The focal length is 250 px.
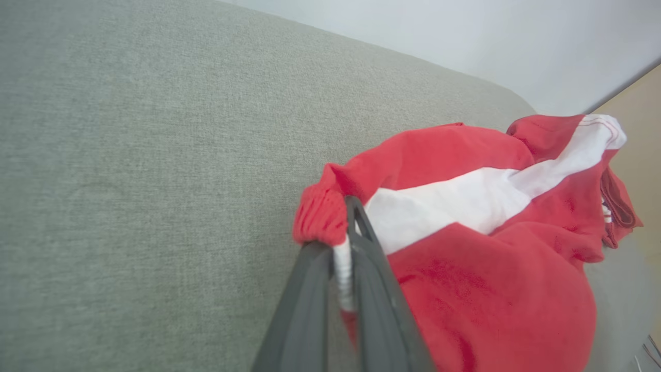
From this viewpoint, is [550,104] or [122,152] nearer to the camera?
[122,152]

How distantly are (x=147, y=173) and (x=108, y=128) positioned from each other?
0.036 metres

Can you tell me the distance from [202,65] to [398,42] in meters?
0.510

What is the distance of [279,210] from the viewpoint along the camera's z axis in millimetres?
148

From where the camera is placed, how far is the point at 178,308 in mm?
108

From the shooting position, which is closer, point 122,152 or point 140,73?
point 122,152

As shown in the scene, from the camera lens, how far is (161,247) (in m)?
0.115

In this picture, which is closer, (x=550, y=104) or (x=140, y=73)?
(x=140, y=73)

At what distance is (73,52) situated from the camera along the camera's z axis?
0.481 feet

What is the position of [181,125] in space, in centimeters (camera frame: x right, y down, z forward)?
(-9.2, -4.4, 14.9)

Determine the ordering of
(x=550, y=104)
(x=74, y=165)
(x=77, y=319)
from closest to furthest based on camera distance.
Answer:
(x=77, y=319) → (x=74, y=165) → (x=550, y=104)

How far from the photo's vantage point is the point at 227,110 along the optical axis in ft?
0.556

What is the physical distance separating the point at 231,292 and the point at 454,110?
33.3cm

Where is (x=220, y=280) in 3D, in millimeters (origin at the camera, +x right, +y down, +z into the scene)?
(-54, 41, 119)

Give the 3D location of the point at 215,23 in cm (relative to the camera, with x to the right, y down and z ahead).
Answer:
(-10.8, -16.2, 22.4)

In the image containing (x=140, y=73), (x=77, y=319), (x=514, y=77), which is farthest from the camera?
(x=514, y=77)

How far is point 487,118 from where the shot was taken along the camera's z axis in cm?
35.4

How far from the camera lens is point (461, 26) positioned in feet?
1.806

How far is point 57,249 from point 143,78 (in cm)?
11.5

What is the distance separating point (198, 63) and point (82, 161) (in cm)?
10.8

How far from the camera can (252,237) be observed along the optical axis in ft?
0.442

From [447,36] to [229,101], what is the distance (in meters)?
0.609

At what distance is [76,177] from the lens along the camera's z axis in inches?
4.48
